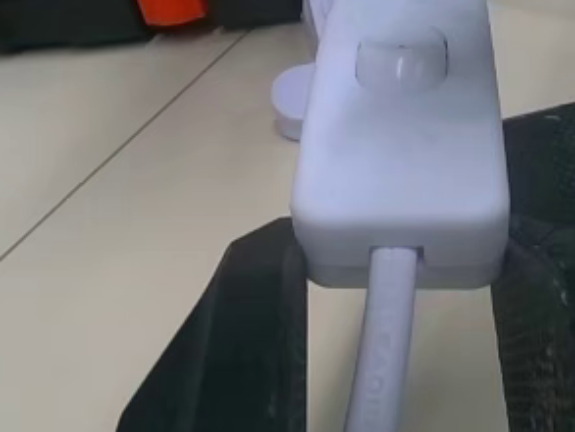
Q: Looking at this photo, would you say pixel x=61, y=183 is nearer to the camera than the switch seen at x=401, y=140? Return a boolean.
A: False
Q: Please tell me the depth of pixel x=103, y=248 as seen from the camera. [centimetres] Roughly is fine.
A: Approximately 26 centimetres
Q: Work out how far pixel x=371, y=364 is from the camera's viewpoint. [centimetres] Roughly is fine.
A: Approximately 8 centimetres
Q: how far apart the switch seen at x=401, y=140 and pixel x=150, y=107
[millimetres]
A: Approximately 248 millimetres
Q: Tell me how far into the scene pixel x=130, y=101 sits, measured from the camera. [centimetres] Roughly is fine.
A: Approximately 33 centimetres
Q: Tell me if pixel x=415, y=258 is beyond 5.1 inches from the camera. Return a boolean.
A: False
